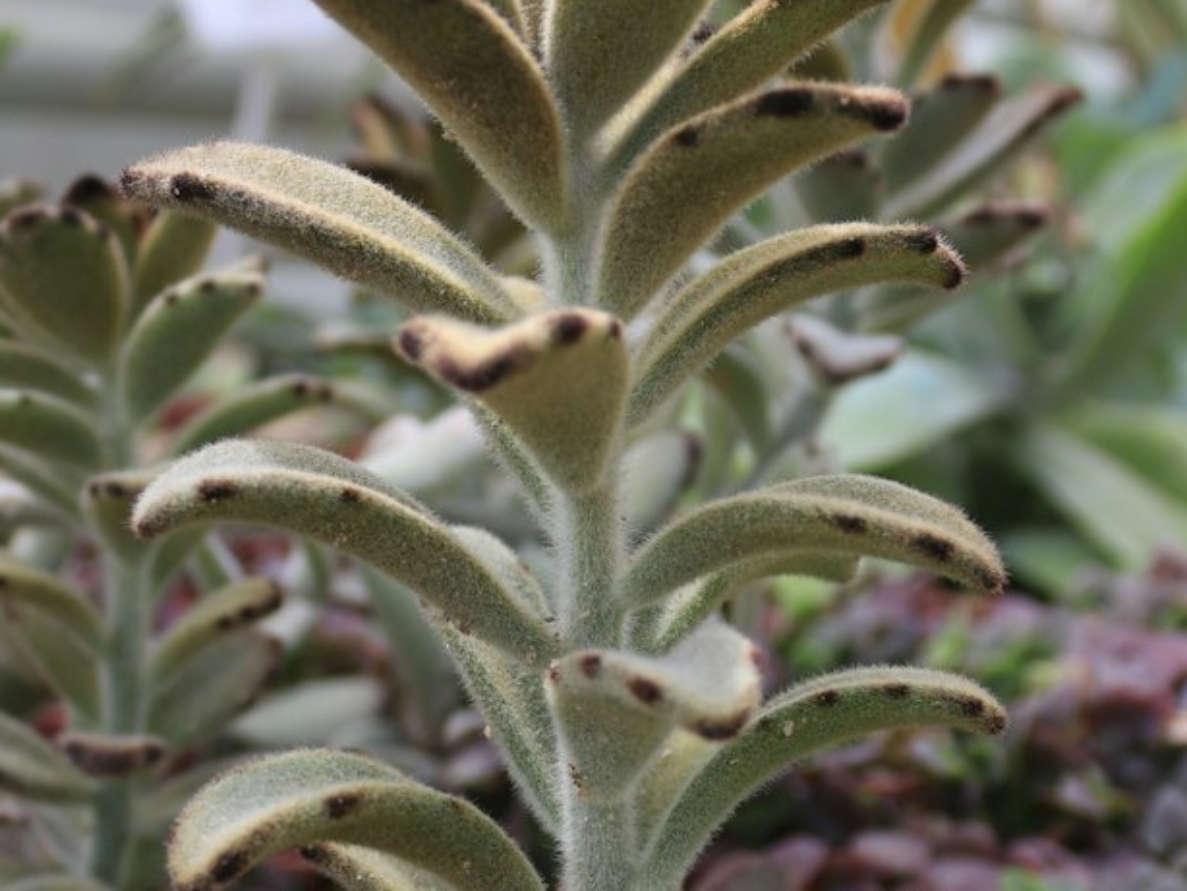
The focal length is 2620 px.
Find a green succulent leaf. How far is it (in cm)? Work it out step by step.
Position in the image: (350, 528)
Edge pixels: (167, 464), (550, 632)
Span in the image = √((550 - 167)² + (632 - 464)²) = 418 px
Physical span ≈ 5.8 cm
Distance from the camera = focal length × physical span / span in the image = 2620 × 5.8 / 418 = 36.4 cm
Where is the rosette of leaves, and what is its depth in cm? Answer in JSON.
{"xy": [582, 476], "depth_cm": 37.2}
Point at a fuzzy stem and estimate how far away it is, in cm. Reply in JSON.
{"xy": [594, 816], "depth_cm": 39.4}
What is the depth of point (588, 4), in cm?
35.9
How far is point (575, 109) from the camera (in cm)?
37.3
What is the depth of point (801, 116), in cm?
35.0
